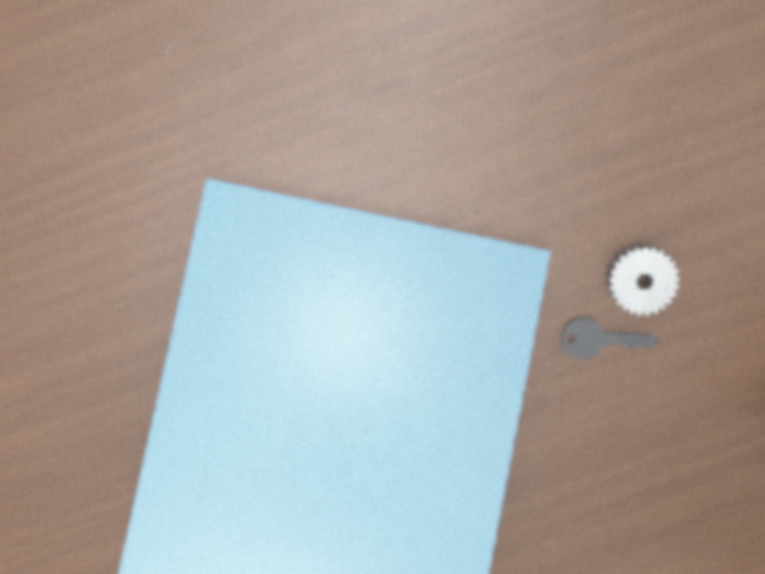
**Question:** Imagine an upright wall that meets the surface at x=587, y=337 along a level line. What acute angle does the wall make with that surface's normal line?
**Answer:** 0 degrees

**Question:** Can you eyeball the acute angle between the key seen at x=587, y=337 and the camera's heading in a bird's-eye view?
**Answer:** 80 degrees

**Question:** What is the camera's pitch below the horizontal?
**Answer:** 77 degrees

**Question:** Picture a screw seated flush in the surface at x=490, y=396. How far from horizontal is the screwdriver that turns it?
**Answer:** 73 degrees

